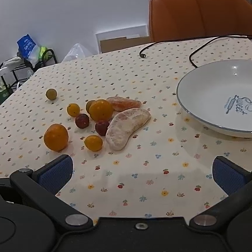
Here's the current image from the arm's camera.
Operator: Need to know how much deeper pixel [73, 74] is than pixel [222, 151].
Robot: 32.0 centimeters
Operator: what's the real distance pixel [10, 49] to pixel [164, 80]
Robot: 217.7 centimeters
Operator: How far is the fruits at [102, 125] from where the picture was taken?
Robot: 33.3 centimeters
